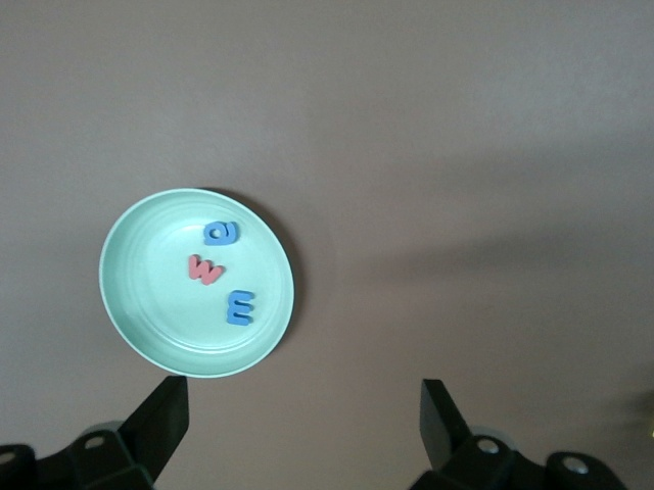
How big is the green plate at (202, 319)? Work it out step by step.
Physical size ≈ 19.9 cm
Opposite edges: (125, 212), (267, 353)
Size in the image = √((267 - 125)² + (353 - 212)²) = 200 px
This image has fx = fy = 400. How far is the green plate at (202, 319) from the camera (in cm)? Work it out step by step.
Distance from the camera = focal length · physical size / size in the image = 400 · 19.9 / 200 = 39.8 cm
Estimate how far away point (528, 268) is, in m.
0.397
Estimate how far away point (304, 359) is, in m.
0.436
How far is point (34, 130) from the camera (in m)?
0.396
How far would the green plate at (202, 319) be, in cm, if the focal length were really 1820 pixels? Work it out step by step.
Distance from the camera = focal length · physical size / size in the image = 1820 · 19.9 / 200 = 181.1 cm
